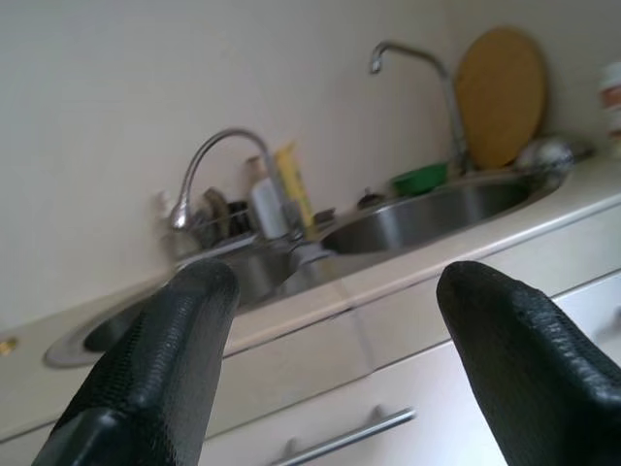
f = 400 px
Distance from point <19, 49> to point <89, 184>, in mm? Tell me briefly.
Just about 309 mm.
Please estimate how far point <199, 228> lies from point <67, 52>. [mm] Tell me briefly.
About 467 mm.
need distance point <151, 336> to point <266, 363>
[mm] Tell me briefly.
Just about 334 mm.
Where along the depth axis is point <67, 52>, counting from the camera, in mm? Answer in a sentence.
Its depth is about 836 mm.
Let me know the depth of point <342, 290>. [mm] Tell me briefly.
426 mm.
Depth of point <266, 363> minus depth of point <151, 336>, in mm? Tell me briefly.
316 mm farther.
